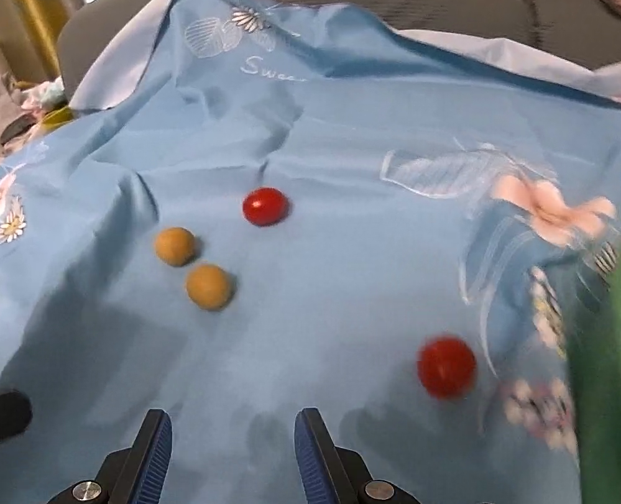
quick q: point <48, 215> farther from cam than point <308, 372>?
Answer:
yes
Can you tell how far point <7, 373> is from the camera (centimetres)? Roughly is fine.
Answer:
It's about 15 centimeters away.
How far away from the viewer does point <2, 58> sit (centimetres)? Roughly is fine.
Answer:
Its depth is about 74 centimeters.
